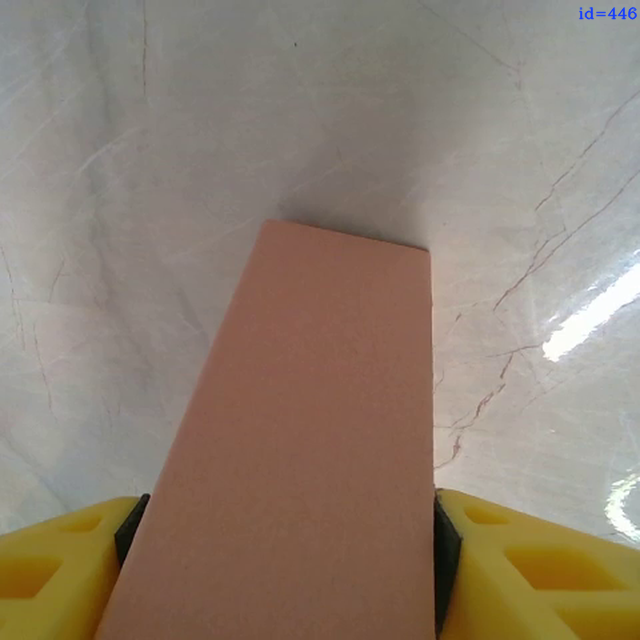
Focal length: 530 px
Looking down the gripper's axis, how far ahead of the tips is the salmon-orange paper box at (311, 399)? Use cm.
0.7 cm
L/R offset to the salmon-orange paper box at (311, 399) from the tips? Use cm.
right by 0.5 cm
